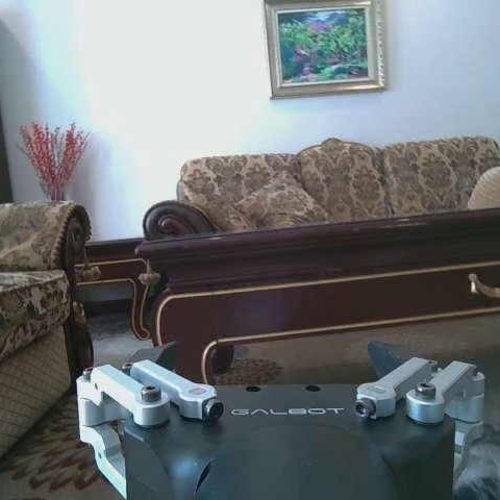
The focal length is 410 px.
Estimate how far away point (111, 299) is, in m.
2.749
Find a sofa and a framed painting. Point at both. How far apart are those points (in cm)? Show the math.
Sofa: pixel (345, 182), depth ≈ 255.9 cm
Framed painting: pixel (324, 47), depth ≈ 279.9 cm
Difference in the image plane ≈ 97.7 cm
Depth difference = 279.9 − 255.9 = 24.0 cm
Total distance = √(difference in the image plane² + depth difference²) = √(97.7² + 24.0²) = 100.6 cm
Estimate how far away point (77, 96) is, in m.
2.739
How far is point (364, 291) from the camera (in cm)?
78.5
